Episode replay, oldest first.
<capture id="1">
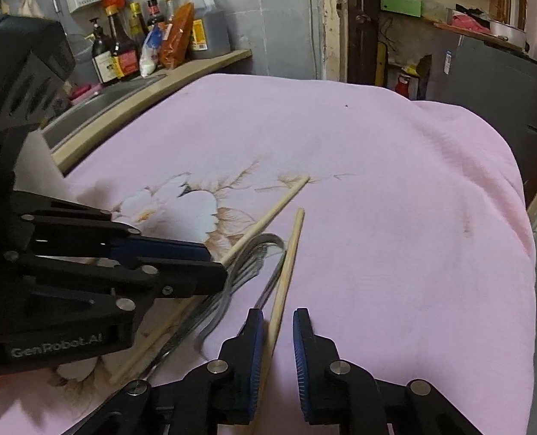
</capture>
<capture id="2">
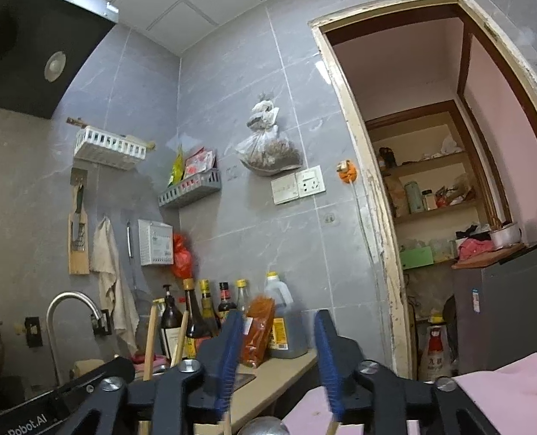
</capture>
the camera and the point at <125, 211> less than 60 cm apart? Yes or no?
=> No.
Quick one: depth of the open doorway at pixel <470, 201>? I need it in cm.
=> 156.0
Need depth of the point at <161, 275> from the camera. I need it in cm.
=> 91.5
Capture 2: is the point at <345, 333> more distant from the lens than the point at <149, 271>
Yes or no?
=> No.
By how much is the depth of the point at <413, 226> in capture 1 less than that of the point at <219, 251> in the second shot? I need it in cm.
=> 79.6
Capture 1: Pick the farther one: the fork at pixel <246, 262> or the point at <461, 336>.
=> fork at pixel <246, 262>
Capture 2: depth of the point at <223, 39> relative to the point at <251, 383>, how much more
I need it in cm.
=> 65.7
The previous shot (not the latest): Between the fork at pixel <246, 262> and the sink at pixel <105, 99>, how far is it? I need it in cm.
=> 79.0
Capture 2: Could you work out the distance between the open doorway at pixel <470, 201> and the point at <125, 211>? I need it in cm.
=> 214.6
